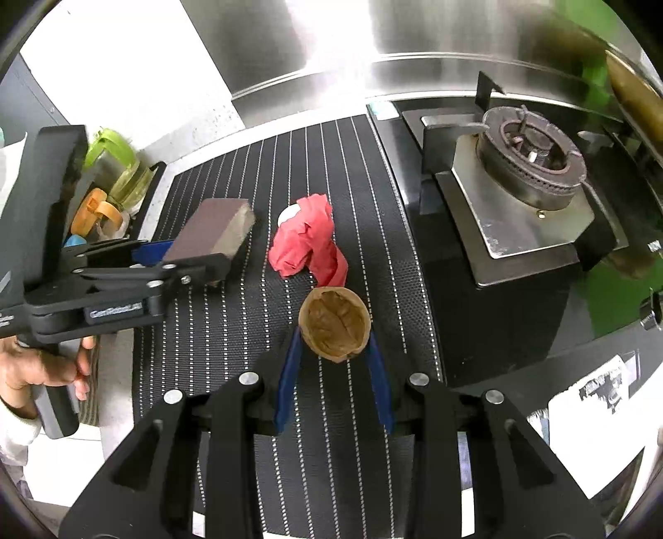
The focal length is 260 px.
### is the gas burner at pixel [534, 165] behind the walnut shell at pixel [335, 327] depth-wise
Yes

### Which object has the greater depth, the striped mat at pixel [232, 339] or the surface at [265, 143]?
surface at [265, 143]

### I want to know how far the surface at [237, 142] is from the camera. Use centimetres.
32.4

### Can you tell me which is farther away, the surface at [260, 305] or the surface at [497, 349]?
surface at [260, 305]

